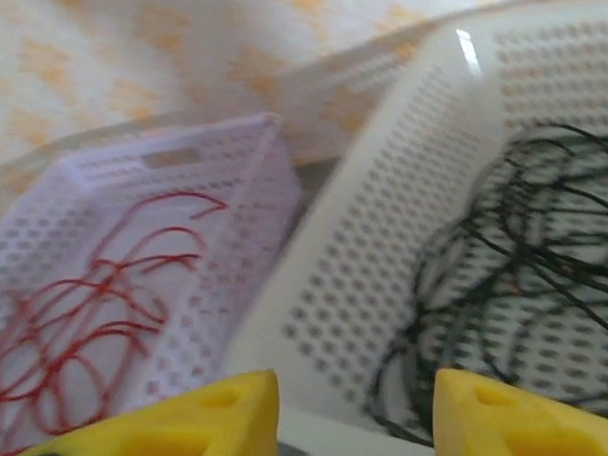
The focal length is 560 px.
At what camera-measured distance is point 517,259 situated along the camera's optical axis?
13.39 inches

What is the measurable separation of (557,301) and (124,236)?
408mm

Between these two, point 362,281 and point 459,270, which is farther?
point 459,270

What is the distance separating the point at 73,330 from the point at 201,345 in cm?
18.5

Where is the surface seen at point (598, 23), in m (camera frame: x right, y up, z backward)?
(0.207, 0.144, -0.363)

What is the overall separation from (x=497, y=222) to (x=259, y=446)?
328mm

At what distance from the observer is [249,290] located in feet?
1.35

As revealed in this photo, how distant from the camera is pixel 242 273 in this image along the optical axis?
401mm

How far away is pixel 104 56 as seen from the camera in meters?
0.54

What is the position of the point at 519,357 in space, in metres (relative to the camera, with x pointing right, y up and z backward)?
(0.120, -0.072, -0.304)

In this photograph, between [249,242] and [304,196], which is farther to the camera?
[304,196]

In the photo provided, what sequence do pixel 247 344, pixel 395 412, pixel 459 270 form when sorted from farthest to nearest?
pixel 459 270 > pixel 395 412 > pixel 247 344

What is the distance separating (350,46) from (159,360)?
306 mm

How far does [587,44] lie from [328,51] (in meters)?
0.21

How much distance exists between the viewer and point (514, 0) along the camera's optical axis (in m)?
0.42

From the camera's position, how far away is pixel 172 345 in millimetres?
328

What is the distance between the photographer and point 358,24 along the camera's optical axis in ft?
1.52

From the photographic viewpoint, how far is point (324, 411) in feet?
0.93

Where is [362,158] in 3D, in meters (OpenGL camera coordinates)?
(0.036, 0.043, -0.338)

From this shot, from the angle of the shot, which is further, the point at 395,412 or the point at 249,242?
the point at 249,242

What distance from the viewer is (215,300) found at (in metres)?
0.37

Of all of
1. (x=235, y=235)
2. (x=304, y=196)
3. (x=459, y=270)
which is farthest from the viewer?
(x=304, y=196)

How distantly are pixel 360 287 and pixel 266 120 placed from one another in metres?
0.20
